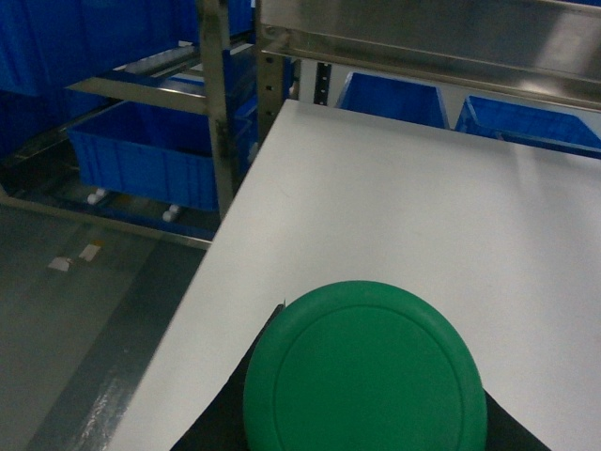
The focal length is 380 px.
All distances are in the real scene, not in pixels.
Q1. From the point at (531, 197), how far is the point at (470, 317)?
A1. 21.9 centimeters

Q2. Tell me how far into the scene the green button at (364, 371) sits, measured from the camera.
A2. 6.5 centimeters

Q3. Need depth of the point at (521, 212) from the camera.
A3. 44.3 centimeters

